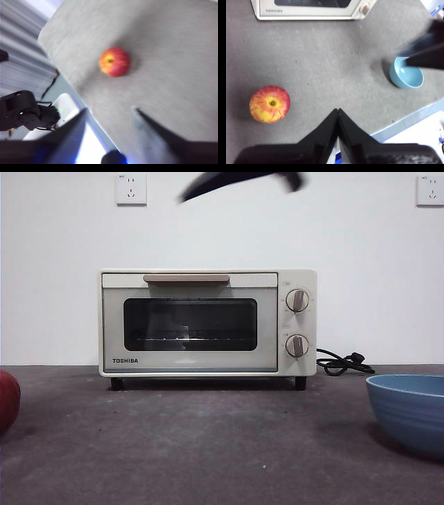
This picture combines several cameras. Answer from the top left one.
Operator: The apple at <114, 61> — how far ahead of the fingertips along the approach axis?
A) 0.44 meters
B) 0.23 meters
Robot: B
